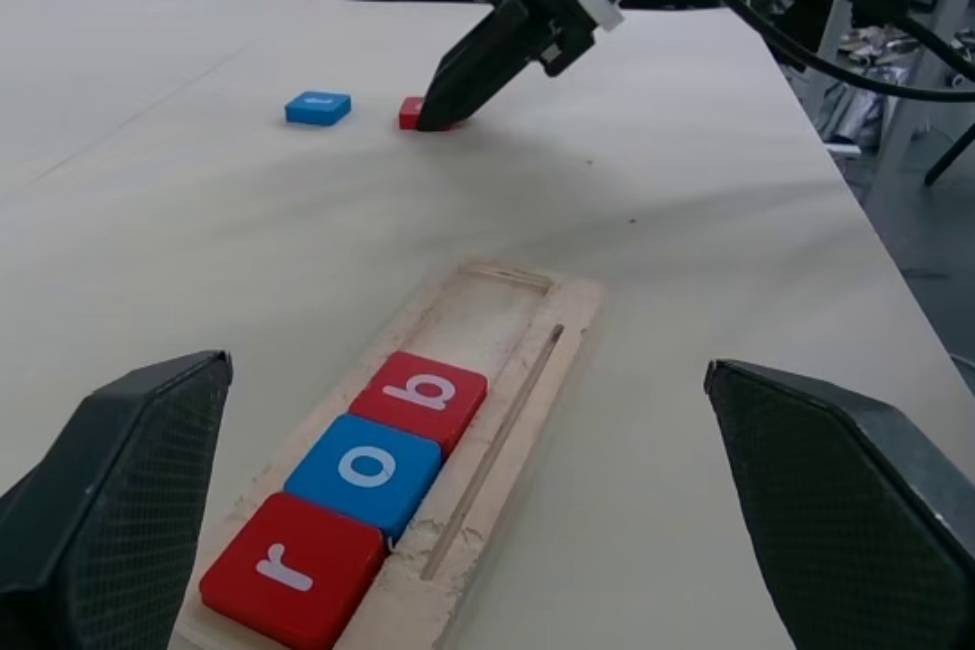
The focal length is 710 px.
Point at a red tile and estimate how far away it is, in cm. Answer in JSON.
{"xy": [299, 568], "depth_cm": 16.8}
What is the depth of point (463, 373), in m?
0.228
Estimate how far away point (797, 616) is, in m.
0.080
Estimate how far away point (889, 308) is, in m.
0.282
